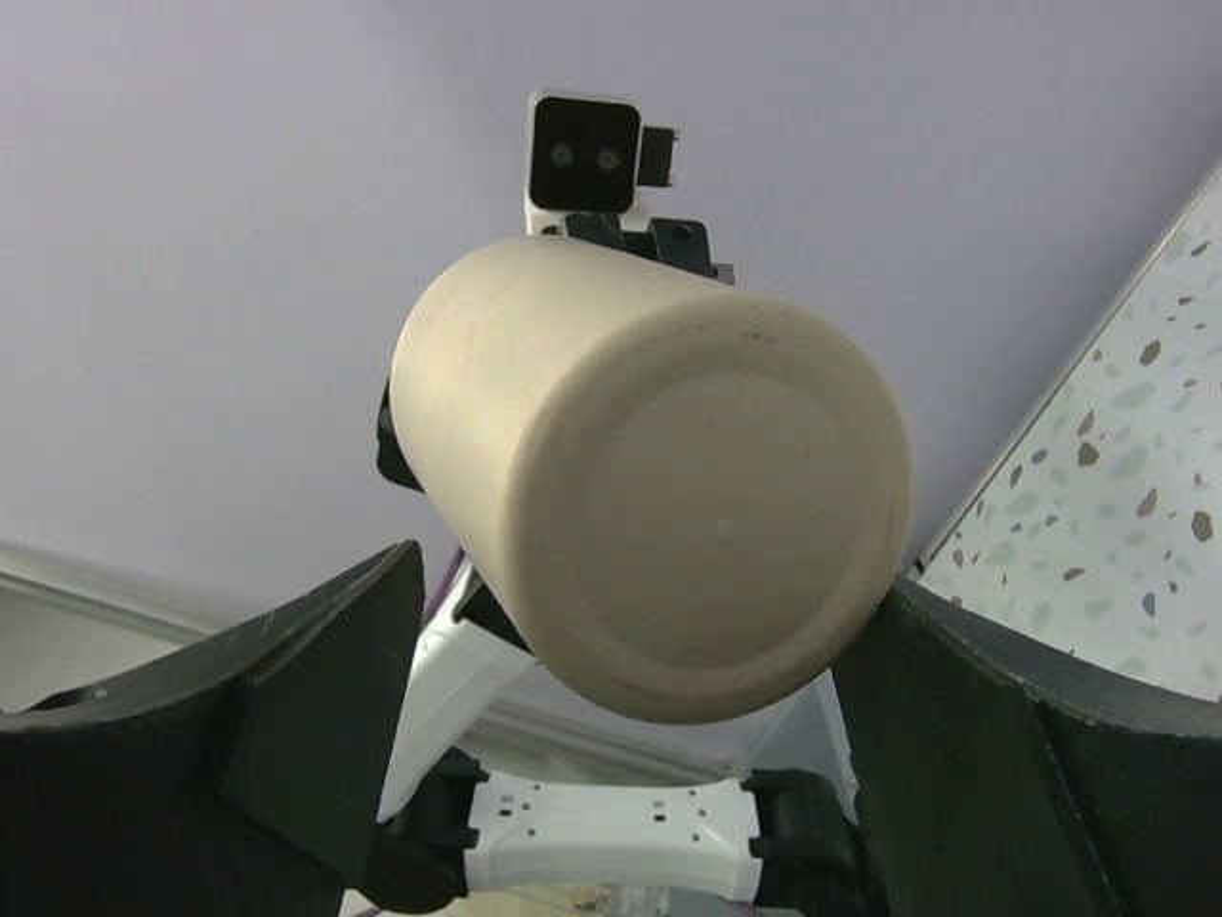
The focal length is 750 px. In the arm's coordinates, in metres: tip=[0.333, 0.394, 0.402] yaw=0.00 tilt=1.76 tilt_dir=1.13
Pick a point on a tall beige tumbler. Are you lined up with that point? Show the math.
Tall beige tumbler: pixel (663, 459)
Going straight down, the gripper lands: right of the picture
Error right in the picture ≈ 0.038 m (measured parallel to the ground, though from here the point appears left of the landing spot)
Error up in the picture ≈ -0.040 m
Picture right, in the arm's axes = (cos(yaw), sin(yaw)) = (cos(0.00), sin(0.00)) = (1.000, 0.000)
Picture up, in the arm's axes = (-sin(yaw), cos(yaw)) = (0.000, 1.000)
Move = error right · picture right + error up · picture up = 0.038 · (1.000, 0.000) + (-0.040) · (0.000, 1.000) = (0.038, -0.040) m
Goal = tip + move = (0.333, 0.394) + (0.038, -0.040) = (0.371, 0.354) m
Distance to move = √(0.038² + (-0.040)²) = 0.055 m
Lined up (within 0.02 m)? 0.055 ≥ 0.02, so no
